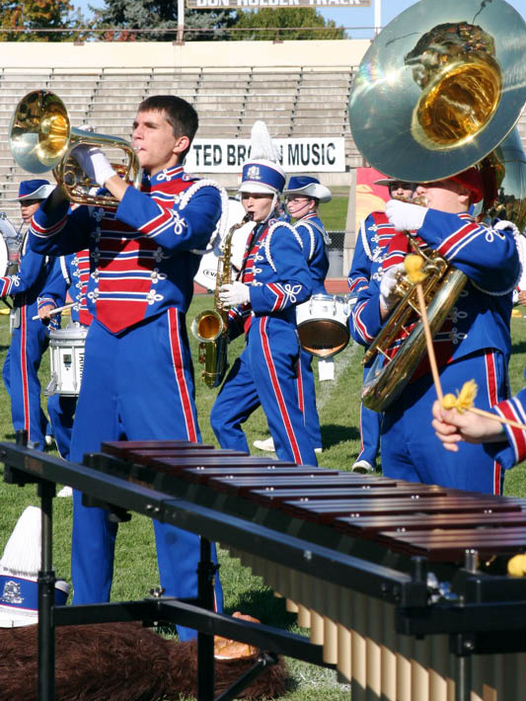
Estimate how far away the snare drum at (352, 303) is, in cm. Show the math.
Edges: (349, 294), (350, 314)
Actual size ≈ 11.9 cm
Size in the image = √((350 - 349)² + (314 - 294)²) = 20 px
Focal length ≈ 2290 px
Depth = focal length · actual size / size in the image = 2290 · 11.9 / 20 = 1362.5 cm
